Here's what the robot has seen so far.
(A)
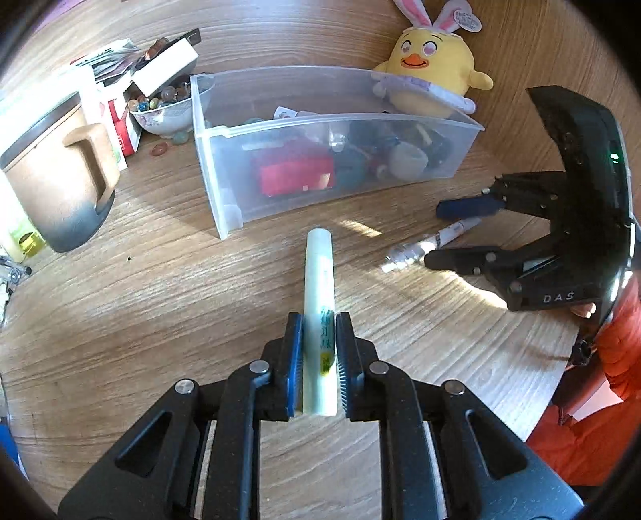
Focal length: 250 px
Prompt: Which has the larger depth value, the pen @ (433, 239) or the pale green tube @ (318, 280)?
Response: the pen

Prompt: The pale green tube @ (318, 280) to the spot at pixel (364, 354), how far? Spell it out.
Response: five centimetres

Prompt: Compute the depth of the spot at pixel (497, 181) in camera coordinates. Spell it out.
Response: seventeen centimetres

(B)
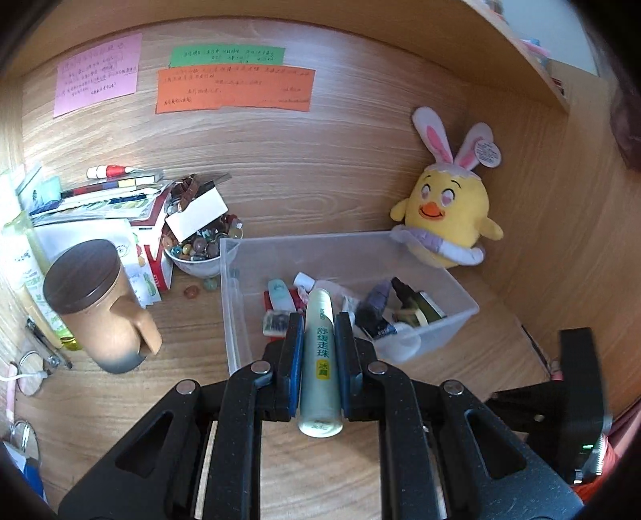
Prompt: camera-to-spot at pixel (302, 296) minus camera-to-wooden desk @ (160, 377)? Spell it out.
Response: ten centimetres

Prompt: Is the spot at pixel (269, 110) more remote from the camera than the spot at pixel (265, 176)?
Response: no

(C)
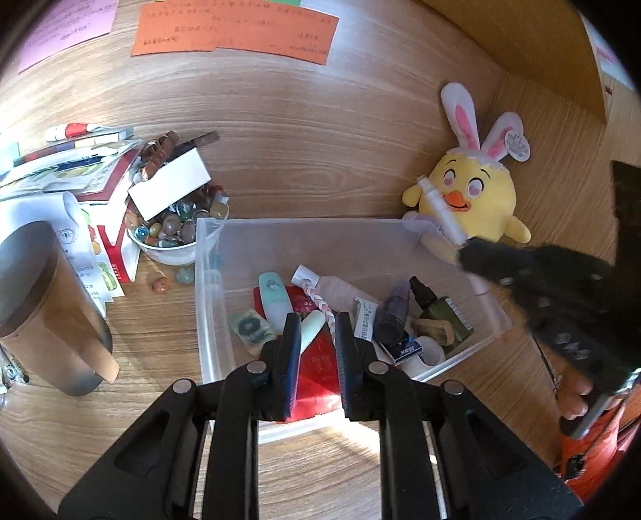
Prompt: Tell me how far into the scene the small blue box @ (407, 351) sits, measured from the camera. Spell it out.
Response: nineteen centimetres

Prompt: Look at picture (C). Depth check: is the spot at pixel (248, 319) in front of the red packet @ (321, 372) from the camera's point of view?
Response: no

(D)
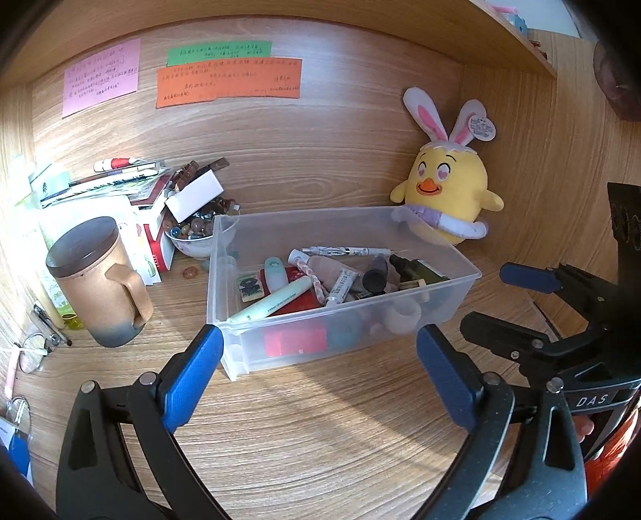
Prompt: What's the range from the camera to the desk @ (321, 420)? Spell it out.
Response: sixteen centimetres

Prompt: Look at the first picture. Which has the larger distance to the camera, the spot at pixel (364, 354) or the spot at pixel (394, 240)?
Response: the spot at pixel (394, 240)

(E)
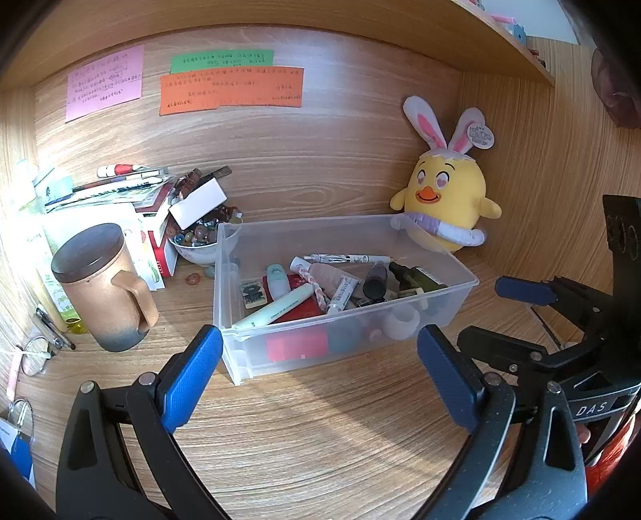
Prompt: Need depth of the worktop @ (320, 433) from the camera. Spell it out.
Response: sixteen centimetres

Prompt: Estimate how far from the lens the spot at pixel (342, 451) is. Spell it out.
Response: fifteen centimetres

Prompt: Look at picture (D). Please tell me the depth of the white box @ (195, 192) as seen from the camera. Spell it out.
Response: twenty-six centimetres

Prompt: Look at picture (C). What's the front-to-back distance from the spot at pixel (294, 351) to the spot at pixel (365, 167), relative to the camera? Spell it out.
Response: twenty-four centimetres

